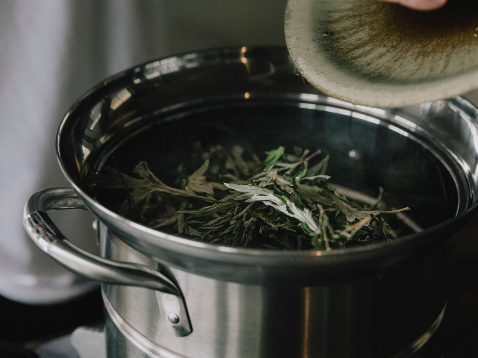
> what length is the pot handle at (96, 263)
11.0 cm
> Guess how far the pot handle at (96, 263) is from the lens.
48.5 cm
